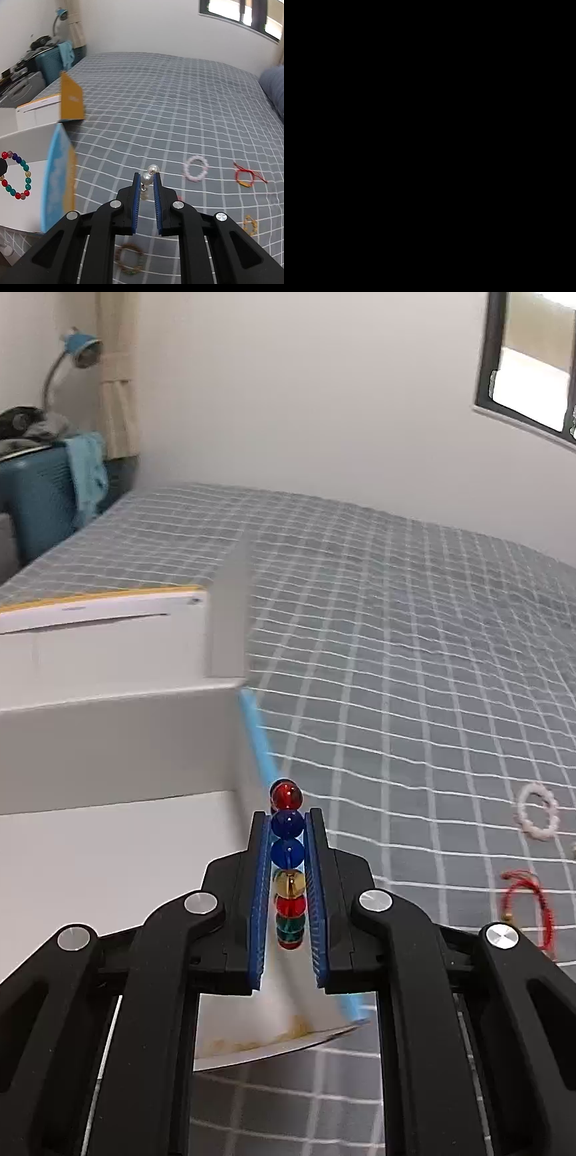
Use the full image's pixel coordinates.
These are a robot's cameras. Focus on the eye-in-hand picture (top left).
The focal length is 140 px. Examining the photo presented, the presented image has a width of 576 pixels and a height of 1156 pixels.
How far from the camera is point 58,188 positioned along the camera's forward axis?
211mm

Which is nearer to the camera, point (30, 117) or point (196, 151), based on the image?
point (196, 151)

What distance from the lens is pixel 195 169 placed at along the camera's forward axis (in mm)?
322

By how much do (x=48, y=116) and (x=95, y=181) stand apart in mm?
365

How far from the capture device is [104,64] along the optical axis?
896 mm

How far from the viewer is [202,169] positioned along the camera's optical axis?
31.7cm

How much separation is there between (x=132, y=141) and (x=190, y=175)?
186mm

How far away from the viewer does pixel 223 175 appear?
300mm

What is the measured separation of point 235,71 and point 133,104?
0.834m

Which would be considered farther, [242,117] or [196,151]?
[242,117]

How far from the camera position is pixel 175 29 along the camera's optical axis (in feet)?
2.550

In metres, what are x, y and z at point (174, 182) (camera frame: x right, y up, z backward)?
(0.072, -0.091, -0.298)

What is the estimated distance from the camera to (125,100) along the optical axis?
0.573 meters

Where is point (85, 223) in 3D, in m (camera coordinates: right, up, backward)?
(-0.031, -0.044, -0.062)

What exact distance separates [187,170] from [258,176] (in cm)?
21.9

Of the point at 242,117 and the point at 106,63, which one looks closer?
the point at 242,117

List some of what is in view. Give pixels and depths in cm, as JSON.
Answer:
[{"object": "bed", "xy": [167, 108], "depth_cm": 52.0}, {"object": "pearl earring", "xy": [148, 177], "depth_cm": 12.3}]

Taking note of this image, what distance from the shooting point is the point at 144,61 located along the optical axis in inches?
33.83
